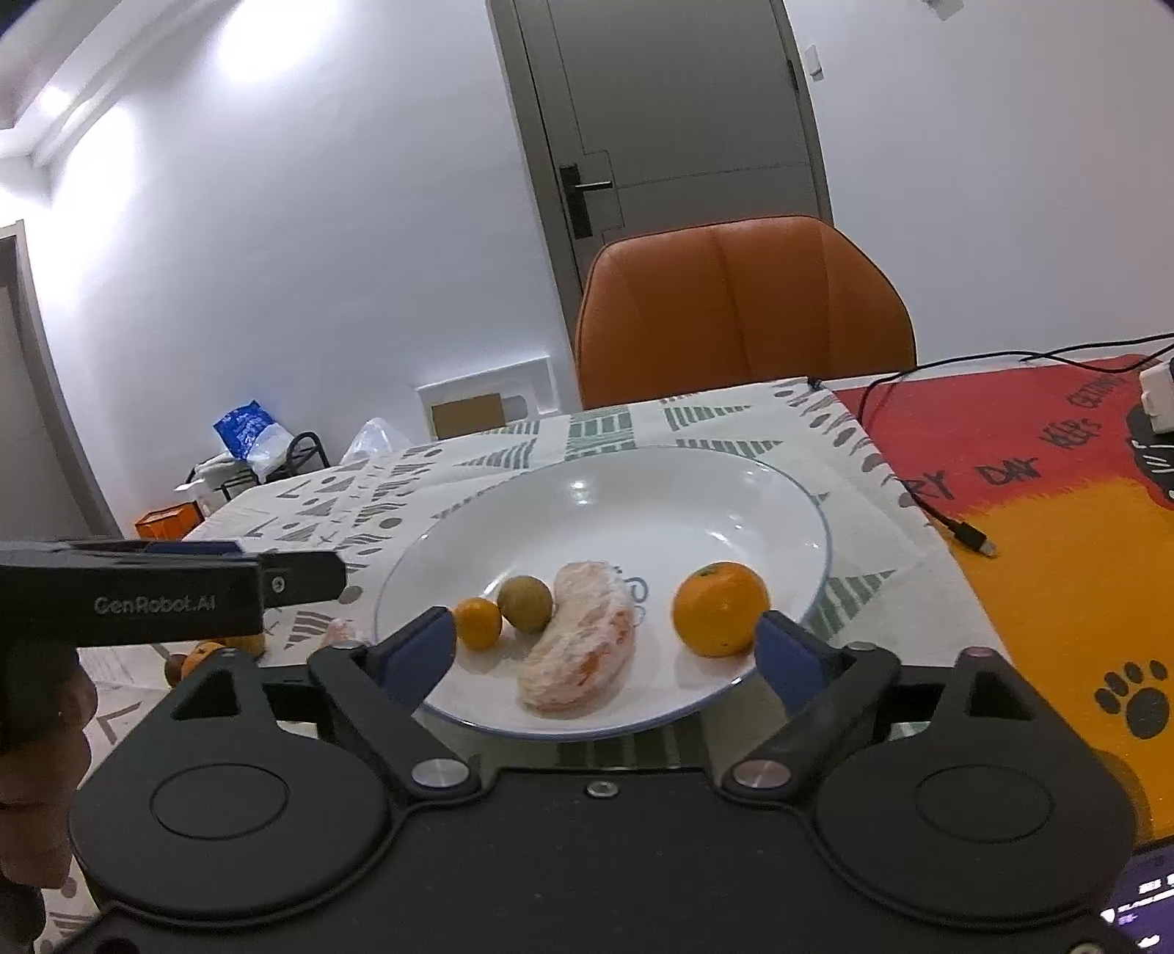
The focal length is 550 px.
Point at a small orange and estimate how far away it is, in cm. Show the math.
Position in the image: (719, 604)
Endpoints: (697, 653), (740, 563)
Apparent size = sqrt((740 - 697)^2 + (653 - 563)^2) = 100 px
Physical size: about 3.9 cm
Depth = focal length * physical size / apparent size = 550 * 3.9 / 100 = 21.4 cm
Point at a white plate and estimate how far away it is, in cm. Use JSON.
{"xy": [654, 511], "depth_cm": 30.4}
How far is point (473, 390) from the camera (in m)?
1.707
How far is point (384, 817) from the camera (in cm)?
4.7
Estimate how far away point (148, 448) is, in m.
1.863
